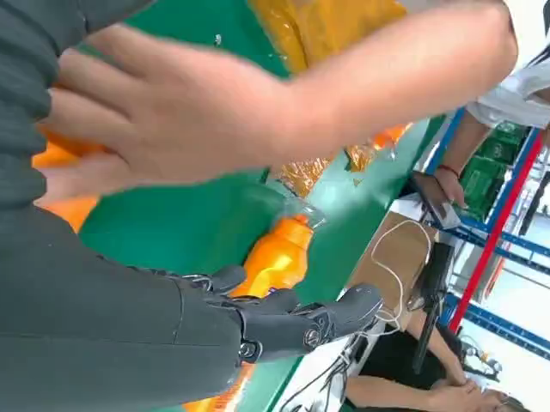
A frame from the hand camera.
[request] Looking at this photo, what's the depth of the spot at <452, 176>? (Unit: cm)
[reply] 98.0
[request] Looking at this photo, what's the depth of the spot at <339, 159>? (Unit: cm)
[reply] 59.2
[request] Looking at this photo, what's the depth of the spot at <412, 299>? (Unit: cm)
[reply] 82.4
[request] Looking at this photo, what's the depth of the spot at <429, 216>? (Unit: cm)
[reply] 90.2
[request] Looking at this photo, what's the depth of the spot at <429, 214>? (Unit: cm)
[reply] 89.9
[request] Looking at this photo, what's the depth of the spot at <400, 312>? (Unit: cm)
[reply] 80.2
